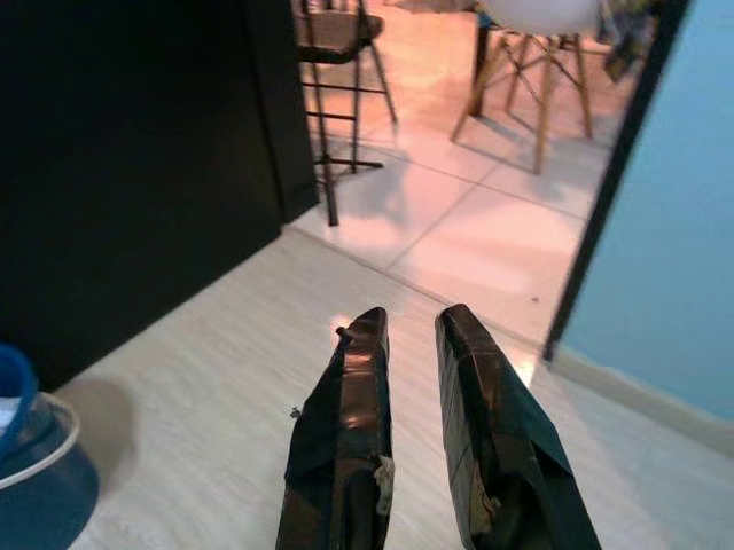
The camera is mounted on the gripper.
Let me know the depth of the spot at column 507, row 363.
3.1 inches
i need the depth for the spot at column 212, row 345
41.3 inches
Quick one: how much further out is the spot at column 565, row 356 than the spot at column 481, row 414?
34.1 inches
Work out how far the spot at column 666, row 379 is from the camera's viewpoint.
32.6 inches
